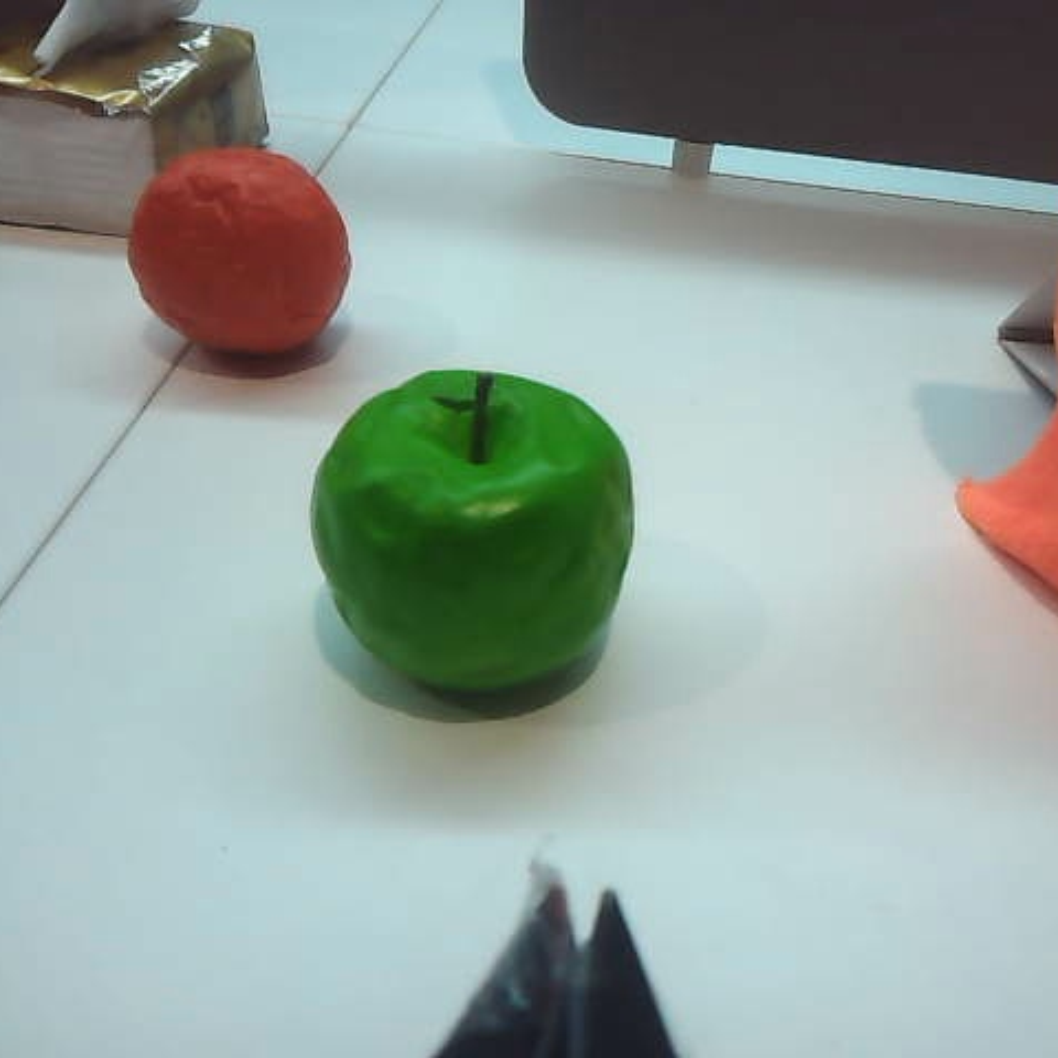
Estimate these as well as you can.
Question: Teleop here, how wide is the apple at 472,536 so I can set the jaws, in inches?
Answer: 3.1 inches

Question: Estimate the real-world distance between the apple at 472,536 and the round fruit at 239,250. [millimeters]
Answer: 184 millimeters

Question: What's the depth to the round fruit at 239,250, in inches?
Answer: 13.4 inches

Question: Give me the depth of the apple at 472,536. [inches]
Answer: 8.8 inches

